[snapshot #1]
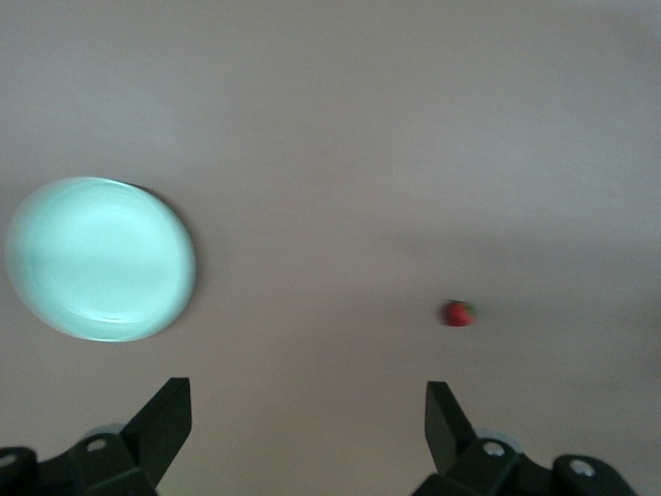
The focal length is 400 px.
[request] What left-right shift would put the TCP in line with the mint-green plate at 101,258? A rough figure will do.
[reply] left by 28 cm
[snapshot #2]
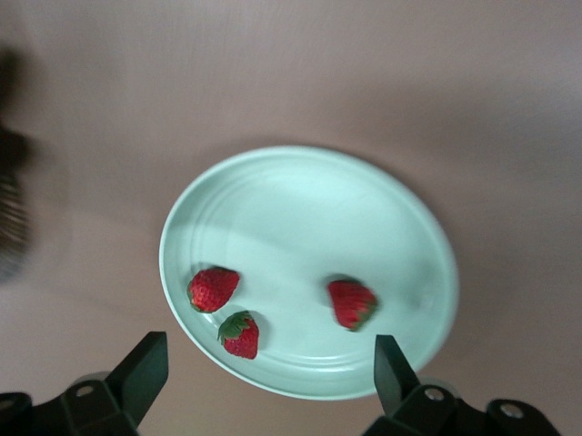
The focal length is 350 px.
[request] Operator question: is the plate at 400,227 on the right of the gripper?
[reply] yes
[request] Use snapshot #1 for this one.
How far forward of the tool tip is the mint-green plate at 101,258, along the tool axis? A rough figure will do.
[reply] 33 cm
